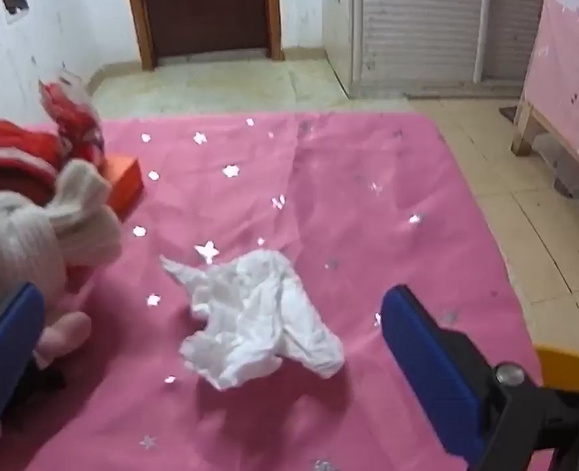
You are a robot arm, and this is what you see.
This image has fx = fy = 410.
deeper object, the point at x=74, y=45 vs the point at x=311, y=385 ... the point at x=74, y=45
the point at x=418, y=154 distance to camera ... 0.29 meters
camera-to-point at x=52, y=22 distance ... 1.57 meters
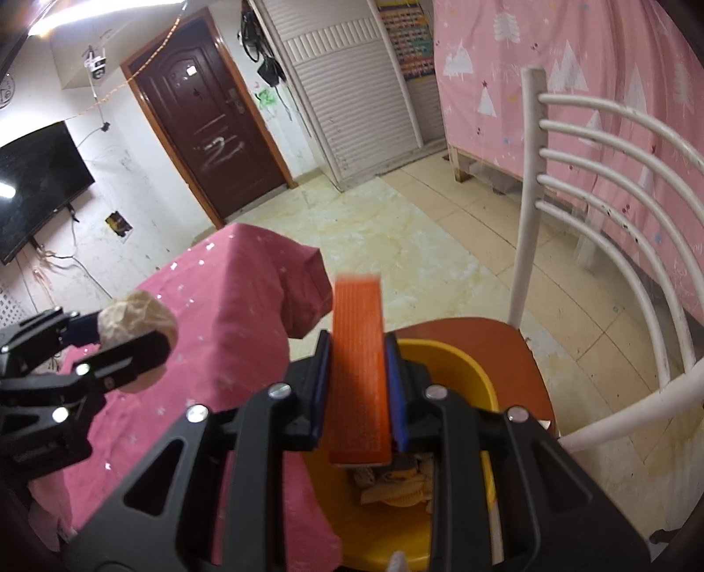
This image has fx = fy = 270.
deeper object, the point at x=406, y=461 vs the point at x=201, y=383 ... the point at x=406, y=461
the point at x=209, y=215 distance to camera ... 2.27 meters
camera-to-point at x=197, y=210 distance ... 2.22 meters
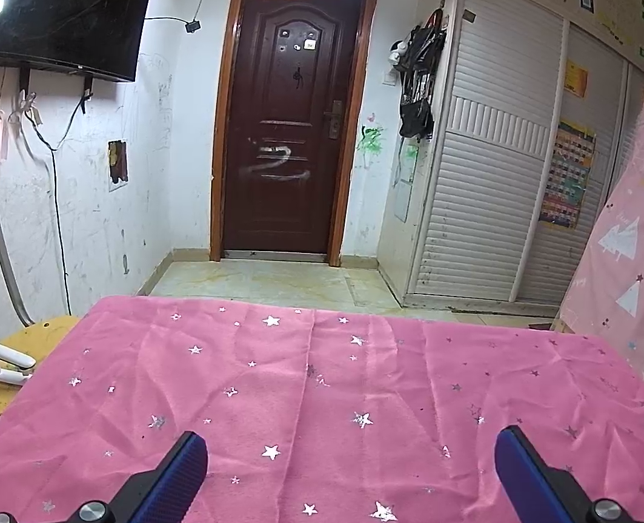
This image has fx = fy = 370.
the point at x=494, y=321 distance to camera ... 2.06 meters
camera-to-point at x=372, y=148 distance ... 2.36 meters
